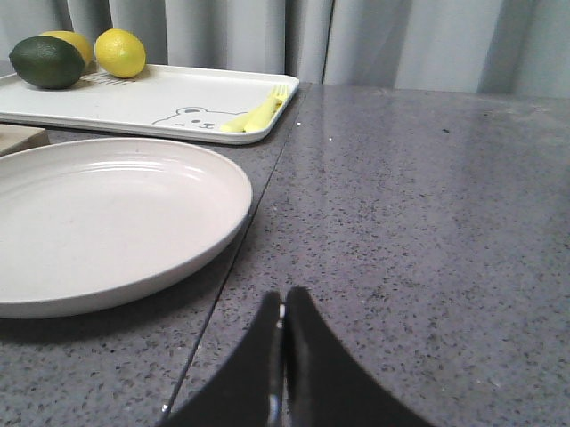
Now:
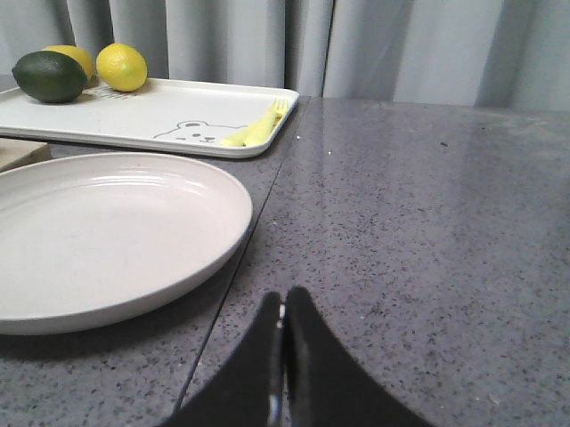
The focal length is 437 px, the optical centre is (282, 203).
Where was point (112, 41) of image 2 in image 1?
[110, 26]
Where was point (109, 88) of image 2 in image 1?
[108, 74]
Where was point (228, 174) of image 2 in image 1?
[228, 160]
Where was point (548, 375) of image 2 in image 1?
[549, 359]
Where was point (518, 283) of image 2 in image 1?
[520, 268]
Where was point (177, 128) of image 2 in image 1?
[176, 114]
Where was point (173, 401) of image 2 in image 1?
[172, 384]
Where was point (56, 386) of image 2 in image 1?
[55, 369]
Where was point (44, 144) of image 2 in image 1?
[42, 130]
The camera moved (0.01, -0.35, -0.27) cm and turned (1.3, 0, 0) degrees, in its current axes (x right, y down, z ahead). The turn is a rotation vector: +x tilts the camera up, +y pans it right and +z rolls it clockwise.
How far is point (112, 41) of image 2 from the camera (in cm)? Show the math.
Same point in image 1: (110, 26)
Lens distortion: small
Without the rotation = (110, 26) rotated by (-1.3, 0, 0) degrees = (112, 37)
Parallax in y = 37 - 41 = -4 px, too small to triangulate
Estimated depth ~ 73.8 cm
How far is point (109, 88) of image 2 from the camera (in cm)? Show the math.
Same point in image 1: (108, 74)
Lens distortion: small
Without the rotation = (108, 74) rotated by (-1.3, 0, 0) degrees = (109, 85)
Parallax in y = 85 - 88 = -3 px, too small to triangulate
Estimated depth ~ 66.2 cm
